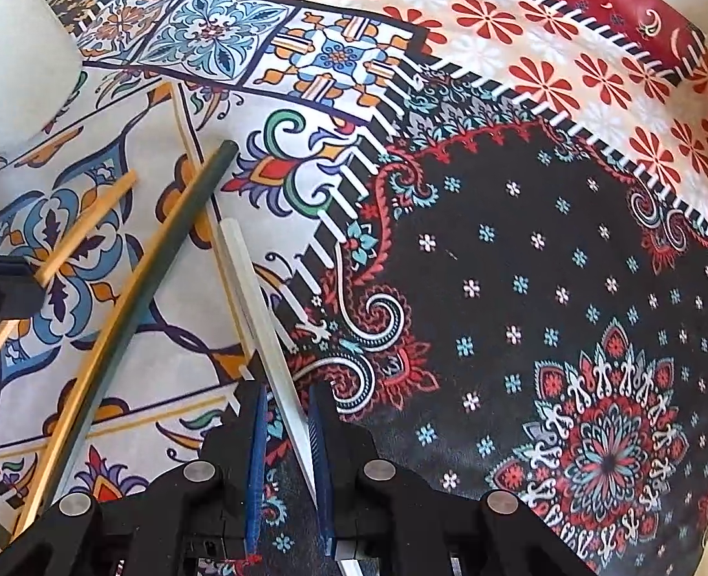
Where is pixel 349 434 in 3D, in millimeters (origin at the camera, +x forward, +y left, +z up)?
(94, 0, -36)

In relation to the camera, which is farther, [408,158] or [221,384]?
[408,158]

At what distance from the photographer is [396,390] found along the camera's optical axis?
127 mm

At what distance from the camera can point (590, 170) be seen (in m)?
0.152

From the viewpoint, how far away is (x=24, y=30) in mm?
103

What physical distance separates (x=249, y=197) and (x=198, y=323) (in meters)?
0.050

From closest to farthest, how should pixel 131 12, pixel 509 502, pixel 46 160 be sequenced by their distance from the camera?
pixel 509 502 < pixel 46 160 < pixel 131 12

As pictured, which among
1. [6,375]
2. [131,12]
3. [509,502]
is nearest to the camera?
[509,502]

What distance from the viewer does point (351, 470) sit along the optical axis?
3.17 inches

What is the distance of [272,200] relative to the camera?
140mm

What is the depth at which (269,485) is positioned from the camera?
11.7 cm

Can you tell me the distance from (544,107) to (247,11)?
6.07 inches

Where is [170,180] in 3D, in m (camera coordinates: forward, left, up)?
(0.141, 0.071, 0.043)

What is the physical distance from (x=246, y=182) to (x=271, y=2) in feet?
0.375

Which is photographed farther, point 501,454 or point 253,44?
point 253,44

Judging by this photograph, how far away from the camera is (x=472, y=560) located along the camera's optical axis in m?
0.061

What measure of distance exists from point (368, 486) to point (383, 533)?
0.42 inches

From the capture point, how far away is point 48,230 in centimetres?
13.4

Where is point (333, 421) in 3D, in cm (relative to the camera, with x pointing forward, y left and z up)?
(9.7, 0.4, -3.4)

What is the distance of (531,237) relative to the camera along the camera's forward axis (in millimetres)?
142

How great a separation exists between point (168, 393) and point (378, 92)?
0.470 ft

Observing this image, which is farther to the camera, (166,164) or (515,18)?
(515,18)

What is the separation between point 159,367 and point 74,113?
0.138 meters
